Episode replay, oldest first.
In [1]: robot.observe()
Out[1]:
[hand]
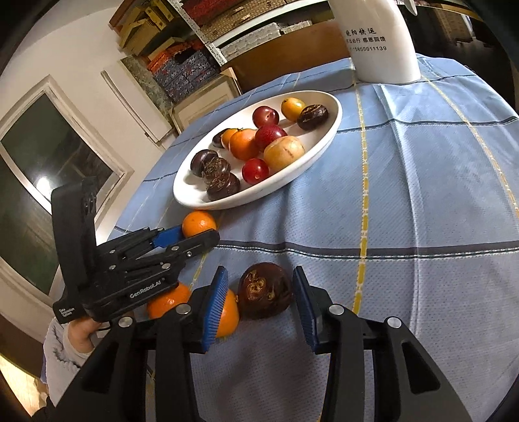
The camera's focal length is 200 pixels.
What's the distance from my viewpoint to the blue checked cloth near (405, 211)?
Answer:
12.3 cm.
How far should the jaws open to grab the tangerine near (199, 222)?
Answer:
3.4 cm.
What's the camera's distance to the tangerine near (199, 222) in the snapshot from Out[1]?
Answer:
19.1 cm.
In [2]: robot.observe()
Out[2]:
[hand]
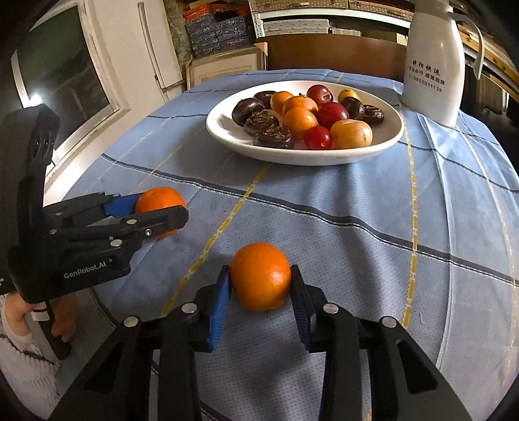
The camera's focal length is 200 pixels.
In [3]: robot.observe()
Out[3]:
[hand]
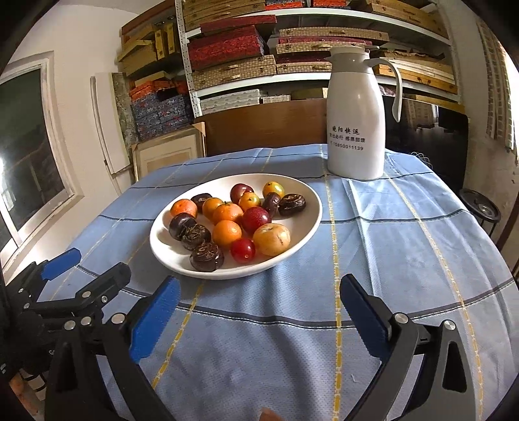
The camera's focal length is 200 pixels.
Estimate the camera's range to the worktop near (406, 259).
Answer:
19.9 cm.
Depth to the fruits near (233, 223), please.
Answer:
24.6 cm.
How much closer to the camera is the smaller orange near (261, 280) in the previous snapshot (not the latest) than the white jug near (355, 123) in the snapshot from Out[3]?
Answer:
22.8 cm.
